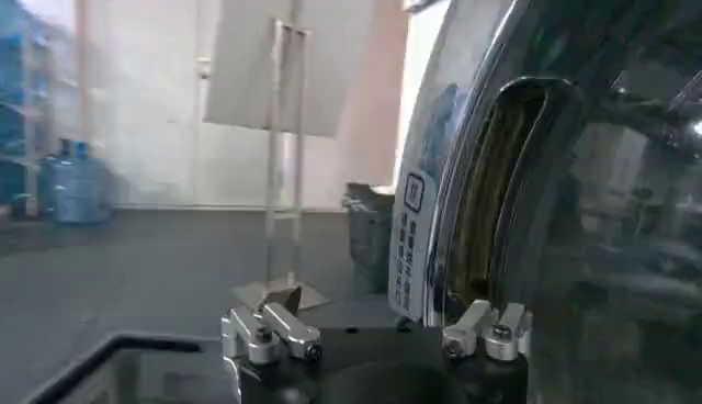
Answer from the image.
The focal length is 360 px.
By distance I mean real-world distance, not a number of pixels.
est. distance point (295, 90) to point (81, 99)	8.6 ft
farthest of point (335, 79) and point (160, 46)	point (160, 46)
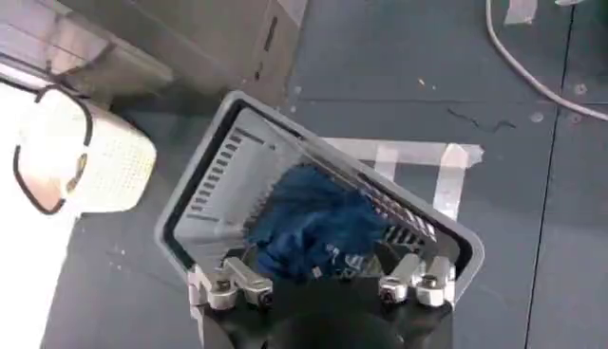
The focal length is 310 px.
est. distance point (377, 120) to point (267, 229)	0.9 ft
